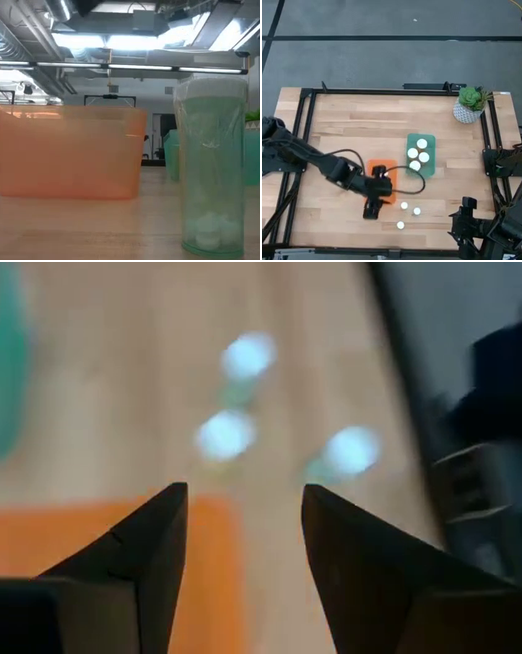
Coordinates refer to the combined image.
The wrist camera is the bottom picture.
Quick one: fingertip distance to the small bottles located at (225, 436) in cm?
11.9 centimetres
